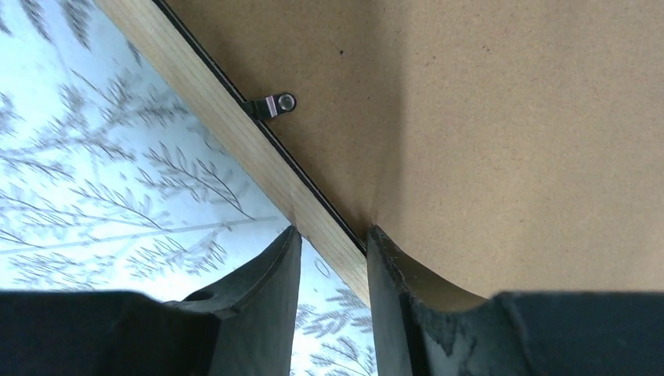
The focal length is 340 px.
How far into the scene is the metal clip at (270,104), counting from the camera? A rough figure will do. The metal clip at (270,104) is at a depth of 5 inches.
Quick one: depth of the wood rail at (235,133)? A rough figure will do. Looking through the camera, the wood rail at (235,133) is about 5 inches away.
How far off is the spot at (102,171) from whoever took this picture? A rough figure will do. The z-distance from the camera to the spot at (102,171) is 6 inches.
